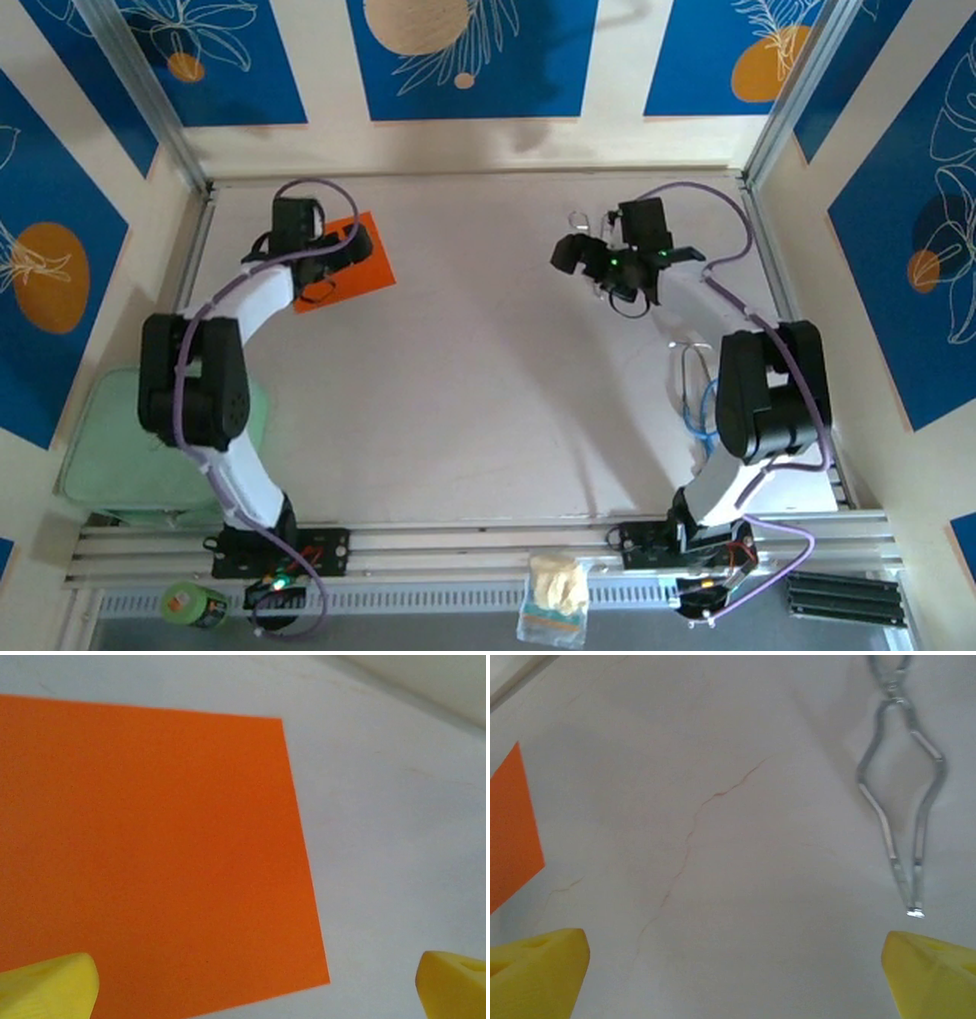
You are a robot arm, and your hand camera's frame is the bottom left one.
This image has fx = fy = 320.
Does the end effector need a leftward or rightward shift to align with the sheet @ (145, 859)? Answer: left
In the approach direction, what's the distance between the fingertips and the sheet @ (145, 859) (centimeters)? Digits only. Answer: 9.7
